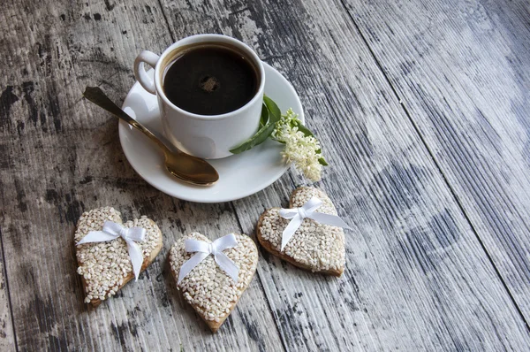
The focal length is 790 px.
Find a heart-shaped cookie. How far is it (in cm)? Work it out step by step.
Pixel: (110, 254)
Edges: (85, 302), (141, 217)
Apparent span = sqrt((141 - 85)**2 + (302 - 217)**2) = 102 px
Physical span ~ 7.5 cm
Depth = focal length * physical span / apparent span = 790 * 7.5 / 102 = 58.1 cm
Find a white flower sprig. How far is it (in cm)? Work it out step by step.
Pixel: (289, 137)
Edges: (261, 118), (321, 167)
Apparent span = sqrt((321 - 261)**2 + (167 - 118)**2) = 77 px
Physical span ~ 5.9 cm
Depth = focal length * physical span / apparent span = 790 * 5.9 / 77 = 60.5 cm
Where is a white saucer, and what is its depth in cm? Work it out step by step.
Pixel: (229, 169)
Edges: (124, 149), (280, 149)
Apparent span = 280 - 124 = 156 px
Physical span ~ 12.0 cm
Depth = focal length * physical span / apparent span = 790 * 12.0 / 156 = 60.8 cm
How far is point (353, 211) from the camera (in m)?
0.62
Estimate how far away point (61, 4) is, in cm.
70.0
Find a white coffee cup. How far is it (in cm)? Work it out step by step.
Pixel: (197, 125)
Edges: (147, 50), (240, 143)
Apparent span = sqrt((240 - 147)**2 + (143 - 50)**2) = 132 px
Physical span ~ 9.7 cm
Depth = focal length * physical span / apparent span = 790 * 9.7 / 132 = 58.1 cm
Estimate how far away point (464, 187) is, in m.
0.64
